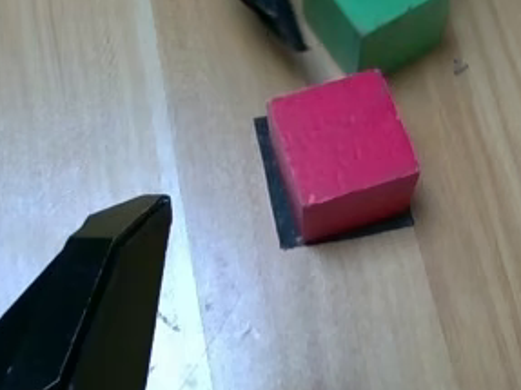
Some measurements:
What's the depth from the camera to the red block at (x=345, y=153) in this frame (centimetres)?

23.3cm

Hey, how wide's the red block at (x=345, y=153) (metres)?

0.044m

